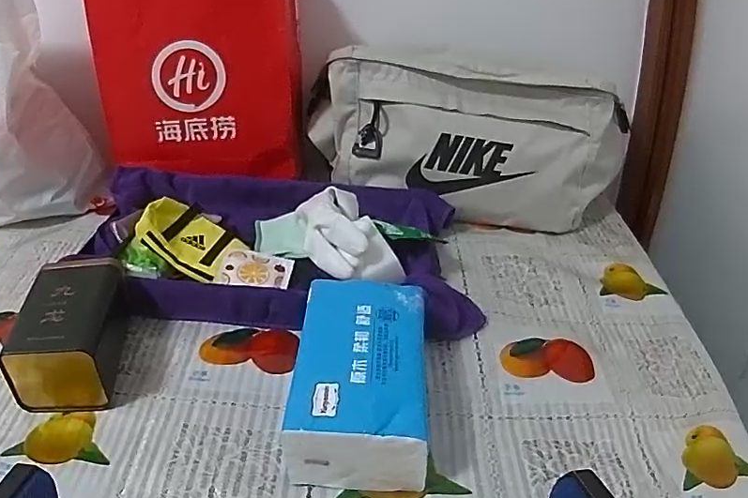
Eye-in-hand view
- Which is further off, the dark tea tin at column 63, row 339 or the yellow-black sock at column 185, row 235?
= yellow-black sock
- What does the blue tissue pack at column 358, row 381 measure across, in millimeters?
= 86
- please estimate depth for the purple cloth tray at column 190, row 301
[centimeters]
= 49.2
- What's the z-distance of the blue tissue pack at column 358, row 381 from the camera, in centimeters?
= 35.6
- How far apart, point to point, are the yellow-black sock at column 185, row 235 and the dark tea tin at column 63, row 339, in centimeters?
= 18.9
